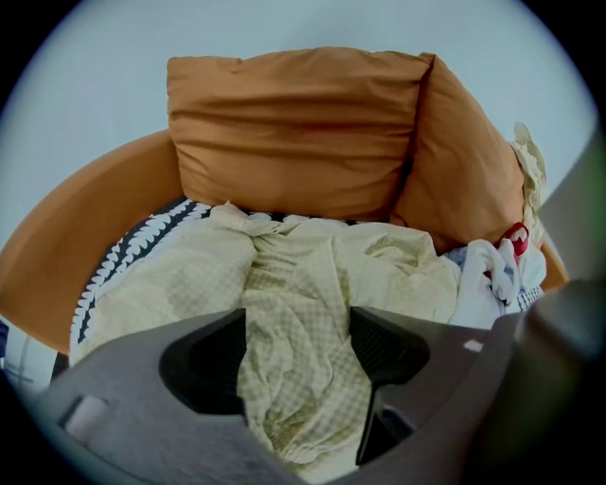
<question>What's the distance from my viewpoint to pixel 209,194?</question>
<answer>245 millimeters.</answer>
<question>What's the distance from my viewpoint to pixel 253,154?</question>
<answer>194 millimeters.</answer>
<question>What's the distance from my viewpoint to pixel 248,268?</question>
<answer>137 millimeters.</answer>
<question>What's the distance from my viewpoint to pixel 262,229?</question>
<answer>180 millimeters.</answer>
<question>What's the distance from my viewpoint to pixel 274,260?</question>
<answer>163 millimeters.</answer>
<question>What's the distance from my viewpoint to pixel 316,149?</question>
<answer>184 millimeters.</answer>
